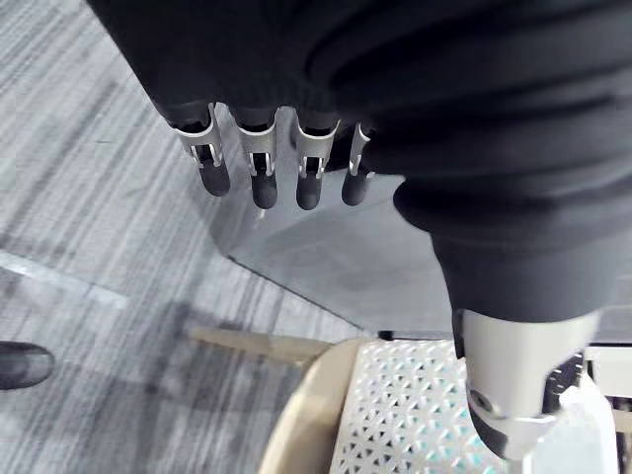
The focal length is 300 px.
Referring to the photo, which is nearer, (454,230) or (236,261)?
(454,230)

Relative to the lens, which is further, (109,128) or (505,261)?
(109,128)

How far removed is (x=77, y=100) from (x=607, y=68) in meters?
0.704

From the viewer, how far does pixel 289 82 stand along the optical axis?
6.7cm

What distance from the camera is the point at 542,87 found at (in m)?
0.040

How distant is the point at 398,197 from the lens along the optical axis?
71mm

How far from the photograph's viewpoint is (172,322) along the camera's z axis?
0.545 metres

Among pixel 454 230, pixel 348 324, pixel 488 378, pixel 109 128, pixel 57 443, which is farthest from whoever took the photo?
pixel 348 324

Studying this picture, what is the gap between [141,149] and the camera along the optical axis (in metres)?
0.566

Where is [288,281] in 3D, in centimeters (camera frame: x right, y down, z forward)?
(-8.0, 8.1, 67.1)

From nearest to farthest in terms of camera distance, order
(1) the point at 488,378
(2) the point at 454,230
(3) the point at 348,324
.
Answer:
(2) the point at 454,230 < (1) the point at 488,378 < (3) the point at 348,324

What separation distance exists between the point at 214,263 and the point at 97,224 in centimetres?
20.4

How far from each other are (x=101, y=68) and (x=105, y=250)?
0.336 m

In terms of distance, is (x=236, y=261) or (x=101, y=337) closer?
(x=101, y=337)

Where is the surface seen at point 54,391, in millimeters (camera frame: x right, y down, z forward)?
(-394, 213, 434)

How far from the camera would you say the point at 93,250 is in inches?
19.44

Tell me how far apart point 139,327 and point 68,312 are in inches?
3.97

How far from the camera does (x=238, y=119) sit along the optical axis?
11.9 centimetres

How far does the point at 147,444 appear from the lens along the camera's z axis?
1.600ft

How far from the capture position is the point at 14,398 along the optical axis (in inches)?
16.00

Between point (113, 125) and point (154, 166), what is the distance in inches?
3.62

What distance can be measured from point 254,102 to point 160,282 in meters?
0.555

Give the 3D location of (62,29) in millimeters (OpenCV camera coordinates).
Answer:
(-461, -382, 518)
